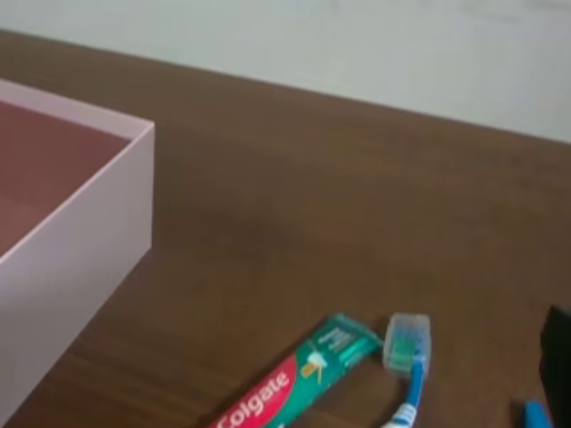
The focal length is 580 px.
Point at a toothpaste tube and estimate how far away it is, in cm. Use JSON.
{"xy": [329, 353], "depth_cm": 29.9}
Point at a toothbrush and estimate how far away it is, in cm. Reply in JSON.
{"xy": [407, 348], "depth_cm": 30.9}
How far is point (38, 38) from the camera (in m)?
0.703
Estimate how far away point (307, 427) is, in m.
0.277
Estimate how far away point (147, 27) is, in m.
0.662
